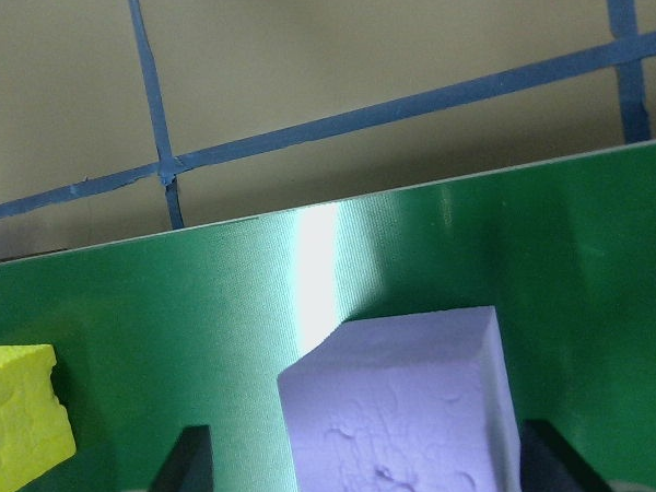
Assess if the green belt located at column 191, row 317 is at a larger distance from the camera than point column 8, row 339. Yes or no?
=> no
